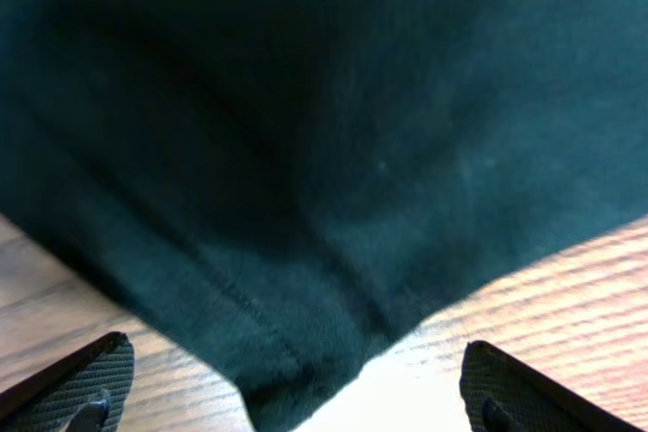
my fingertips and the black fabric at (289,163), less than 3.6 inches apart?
Yes.
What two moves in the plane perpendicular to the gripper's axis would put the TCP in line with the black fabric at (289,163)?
0.1 inches left; 1.7 inches up.
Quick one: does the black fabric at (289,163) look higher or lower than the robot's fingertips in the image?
Higher.
